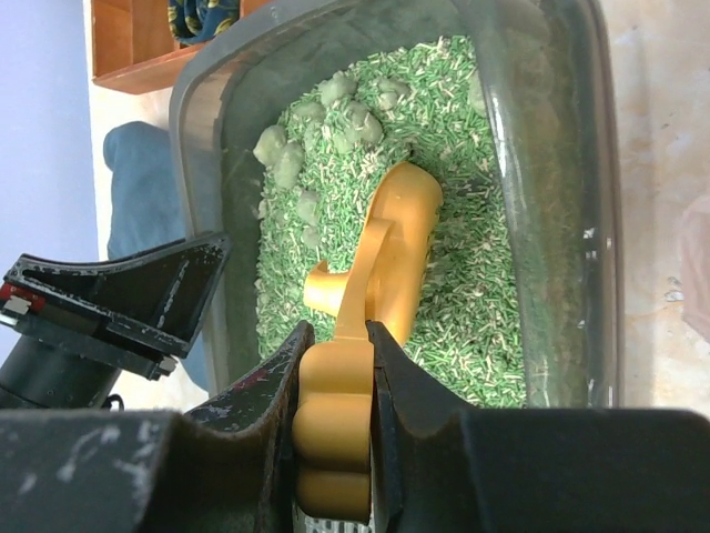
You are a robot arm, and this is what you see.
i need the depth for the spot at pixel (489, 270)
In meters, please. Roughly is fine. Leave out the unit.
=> 0.24
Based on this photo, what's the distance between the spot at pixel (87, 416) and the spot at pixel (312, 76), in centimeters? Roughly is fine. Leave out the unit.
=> 31
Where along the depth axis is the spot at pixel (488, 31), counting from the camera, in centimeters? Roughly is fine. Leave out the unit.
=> 15
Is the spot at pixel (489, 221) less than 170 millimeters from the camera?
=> no
